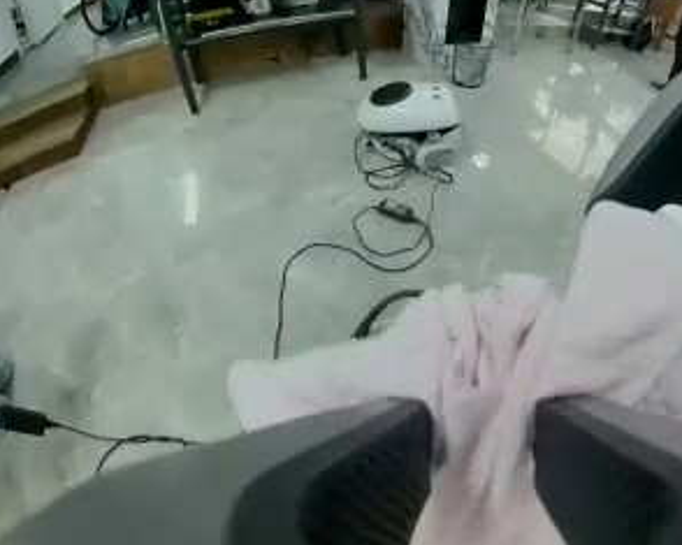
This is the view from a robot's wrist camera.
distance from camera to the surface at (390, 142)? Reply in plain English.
The surface at (390, 142) lies at roughly 1.37 meters from the camera.

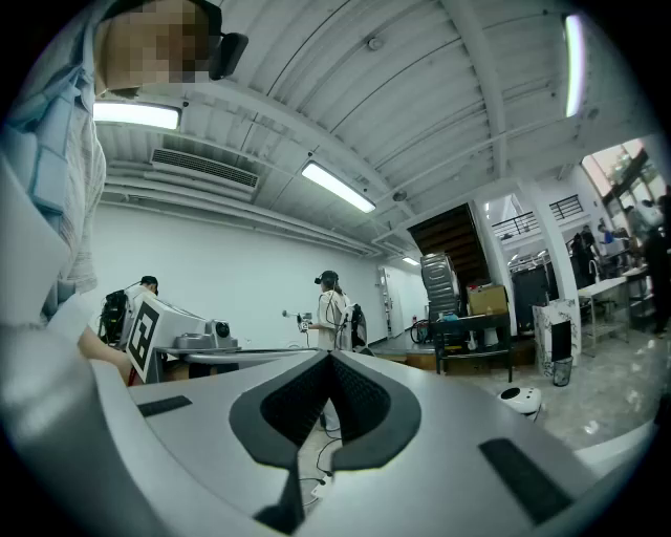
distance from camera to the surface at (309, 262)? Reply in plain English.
The surface at (309, 262) lies at roughly 2.93 meters from the camera.

